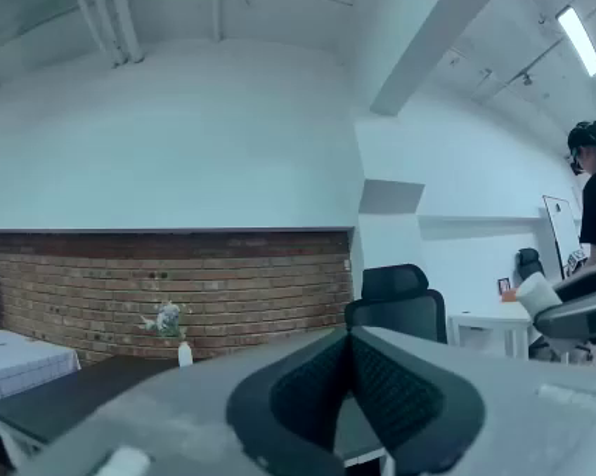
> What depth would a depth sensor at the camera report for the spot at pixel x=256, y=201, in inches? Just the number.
42.4
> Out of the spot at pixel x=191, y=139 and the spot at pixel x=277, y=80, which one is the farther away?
spot at pixel x=277, y=80
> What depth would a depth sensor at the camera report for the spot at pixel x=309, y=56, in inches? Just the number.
53.9
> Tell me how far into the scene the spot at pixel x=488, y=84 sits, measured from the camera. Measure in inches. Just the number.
54.6
